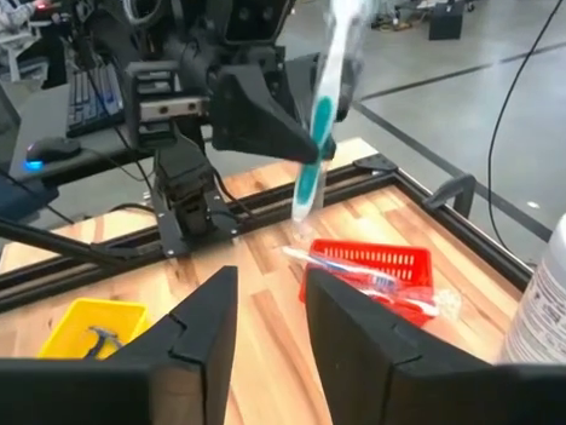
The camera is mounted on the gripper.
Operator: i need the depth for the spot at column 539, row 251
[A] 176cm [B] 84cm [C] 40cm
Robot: A
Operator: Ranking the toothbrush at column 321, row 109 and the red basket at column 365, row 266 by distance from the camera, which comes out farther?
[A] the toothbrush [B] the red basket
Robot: B
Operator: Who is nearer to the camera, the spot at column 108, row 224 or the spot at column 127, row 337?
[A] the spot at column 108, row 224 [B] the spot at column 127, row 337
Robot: B
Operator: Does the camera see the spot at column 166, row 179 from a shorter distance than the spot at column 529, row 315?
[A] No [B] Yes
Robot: A
